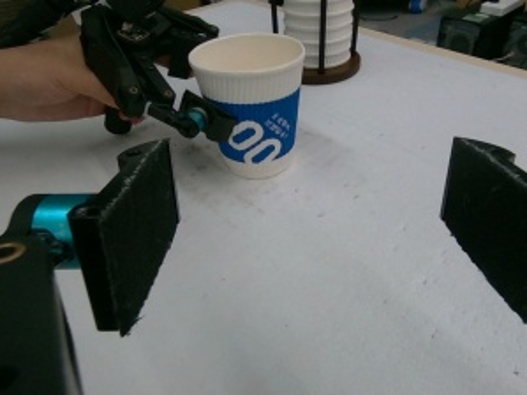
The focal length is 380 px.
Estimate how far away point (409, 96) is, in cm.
39.5
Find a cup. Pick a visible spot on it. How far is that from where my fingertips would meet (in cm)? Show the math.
Where the fingertips would meet: at (310, 205), depth ≈ 11.2 cm
Cup: at (263, 87), depth ≈ 24.6 cm
Ahead = object depth − fingertip depth = 24.6 − 11.2 = 13.4 cm
Right of the fingertips ≈ -1.9 cm
Down from the fingertips ≈ -6.8 cm
Distance = √(ahead² + right² + down²) = √(13.4² + (-1.9)² + (-6.8)²) = 15.1 cm
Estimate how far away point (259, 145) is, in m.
0.277
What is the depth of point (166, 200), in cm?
10.3
